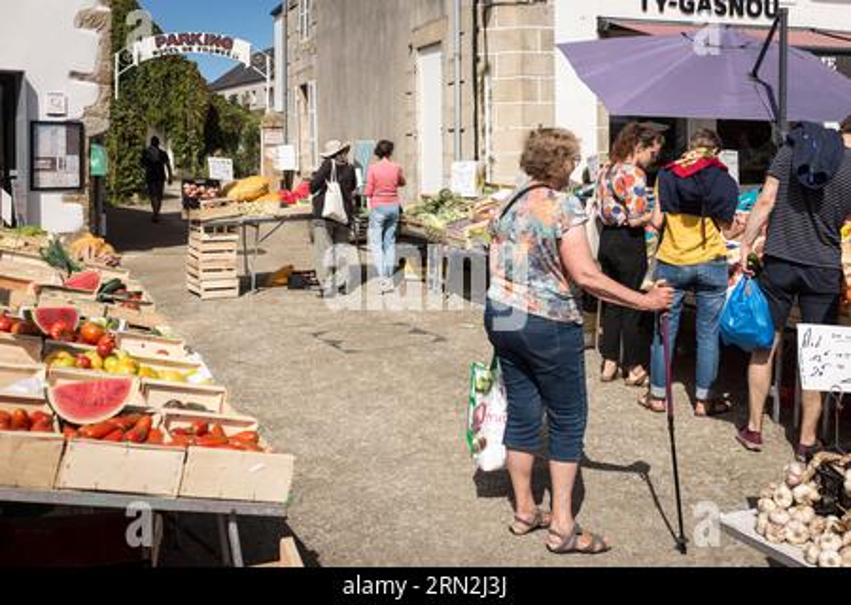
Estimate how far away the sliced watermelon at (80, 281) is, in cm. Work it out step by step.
Edge pixels: (65, 280), (99, 286)
Actual span ≈ 22.6 cm
Span in the image = √((99 − 65)² + (286 − 280)²) = 35 px
Focal length ≈ 960 px
Depth = focal length × actual span / span in the image = 960 × 22.6 / 35 = 619.9 cm
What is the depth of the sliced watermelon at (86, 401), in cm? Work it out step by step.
Edge pixels: (48, 400), (133, 390)
Actual span ≈ 32.4 cm
Span in the image = √((133 − 48)² + (400 − 390)²) = 86 px
Depth = focal length × actual span / span in the image = 960 × 32.4 / 86 = 361.7 cm
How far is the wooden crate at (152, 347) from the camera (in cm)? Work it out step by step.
Edge pixels: (118, 342), (187, 351)
Actual span ≈ 35.2 cm
Span in the image = √((187 − 118)² + (351 − 342)²) = 70 px
Depth = focal length × actual span / span in the image = 960 × 35.2 / 70 = 482.7 cm
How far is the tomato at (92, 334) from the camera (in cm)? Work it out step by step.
Edge pixels: (79, 332), (105, 332)
Actual span ≈ 12.6 cm
Span in the image = 105 − 79 = 26 px
Depth = focal length × actual span / span in the image = 960 × 12.6 / 26 = 465.2 cm
